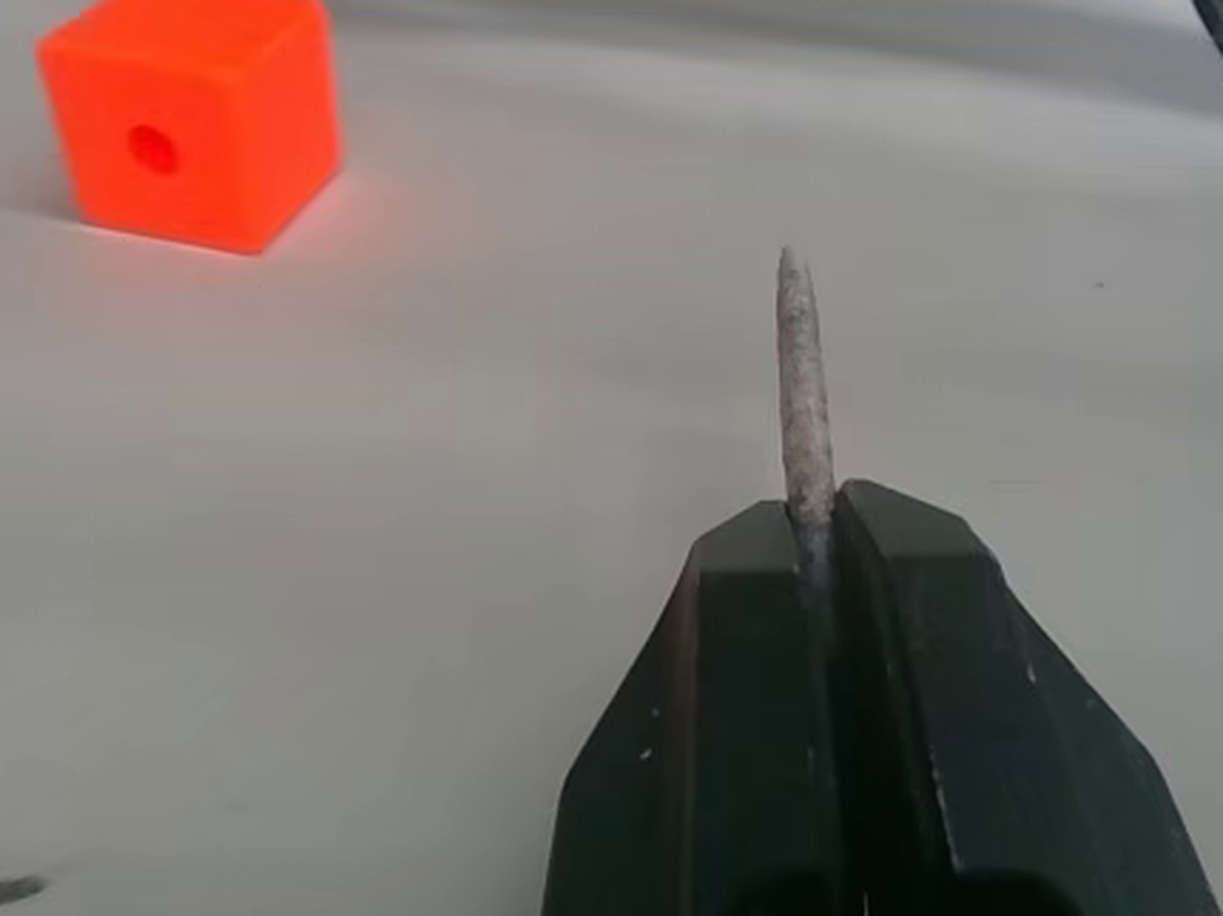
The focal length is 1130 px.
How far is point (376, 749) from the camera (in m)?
0.10
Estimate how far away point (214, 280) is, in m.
0.16
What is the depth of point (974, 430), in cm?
15.2
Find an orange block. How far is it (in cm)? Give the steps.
Location: (189, 86)
Edges: (47, 83), (338, 134)
Apparent span = sqrt((338 - 47)**2 + (134 - 83)**2) = 295 px
Real span ~ 4.0 cm
Distance = focal length * real span / apparent span = 1130 * 4.0 / 295 = 15.3 cm
